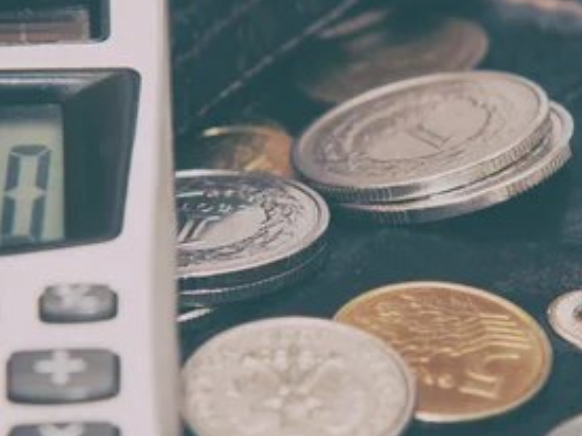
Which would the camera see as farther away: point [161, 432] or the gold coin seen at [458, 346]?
gold coin seen at [458, 346]
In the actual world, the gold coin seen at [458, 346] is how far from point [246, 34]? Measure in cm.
5.0
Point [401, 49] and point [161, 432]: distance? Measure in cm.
9.8
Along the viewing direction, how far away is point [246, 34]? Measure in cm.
25.1
